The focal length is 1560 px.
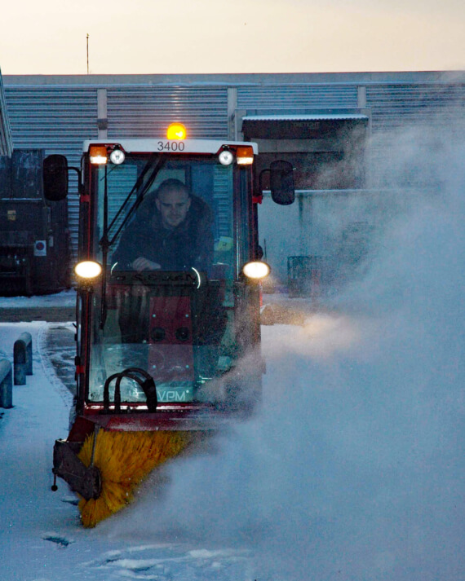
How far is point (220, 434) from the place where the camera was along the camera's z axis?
870 cm

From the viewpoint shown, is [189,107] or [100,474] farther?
[189,107]

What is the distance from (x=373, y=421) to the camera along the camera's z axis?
855 centimetres

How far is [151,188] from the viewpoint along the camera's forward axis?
31.2 feet

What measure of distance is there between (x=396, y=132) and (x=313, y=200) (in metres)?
12.6

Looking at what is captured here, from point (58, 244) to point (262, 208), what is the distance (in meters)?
5.60

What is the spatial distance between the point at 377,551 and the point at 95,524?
6.34 feet

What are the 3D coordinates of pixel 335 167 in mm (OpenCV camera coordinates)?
(3215, -3838, 48656)

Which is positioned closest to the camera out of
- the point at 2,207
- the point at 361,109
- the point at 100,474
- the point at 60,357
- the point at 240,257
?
the point at 100,474

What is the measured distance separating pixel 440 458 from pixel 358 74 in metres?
45.1

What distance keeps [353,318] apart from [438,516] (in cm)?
376

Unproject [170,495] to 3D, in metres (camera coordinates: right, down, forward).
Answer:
(-0.33, 1.09, 8.29)

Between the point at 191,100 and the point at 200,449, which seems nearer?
the point at 200,449

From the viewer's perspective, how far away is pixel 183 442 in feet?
28.1

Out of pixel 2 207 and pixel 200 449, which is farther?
pixel 2 207

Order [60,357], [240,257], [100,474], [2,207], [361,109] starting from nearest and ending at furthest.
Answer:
[100,474]
[240,257]
[60,357]
[2,207]
[361,109]

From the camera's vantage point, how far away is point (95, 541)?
25.7ft

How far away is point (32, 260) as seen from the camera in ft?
128

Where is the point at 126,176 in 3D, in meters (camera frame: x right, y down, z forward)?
(-0.64, -0.69, 9.50)

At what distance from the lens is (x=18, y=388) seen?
17344mm

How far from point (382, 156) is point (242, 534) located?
4265 centimetres

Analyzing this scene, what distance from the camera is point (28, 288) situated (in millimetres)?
39156

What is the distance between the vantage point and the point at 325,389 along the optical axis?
9.26 metres
